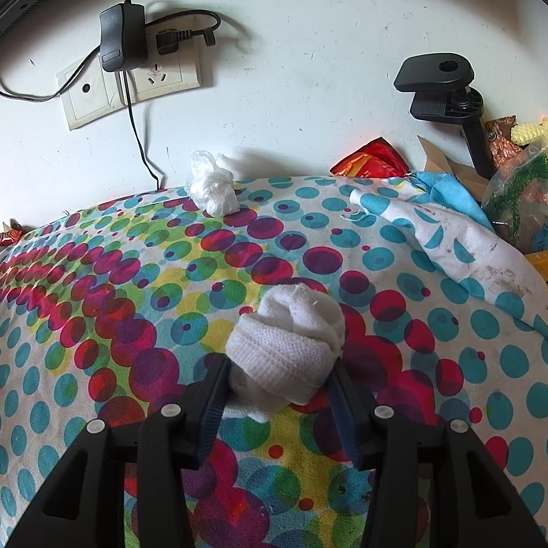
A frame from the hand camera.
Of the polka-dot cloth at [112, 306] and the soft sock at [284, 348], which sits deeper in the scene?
The polka-dot cloth is more distant.

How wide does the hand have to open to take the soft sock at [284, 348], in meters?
0.044 m, roughly.

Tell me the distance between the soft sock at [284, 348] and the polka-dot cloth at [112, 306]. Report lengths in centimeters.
My estimate is 14.3 cm.

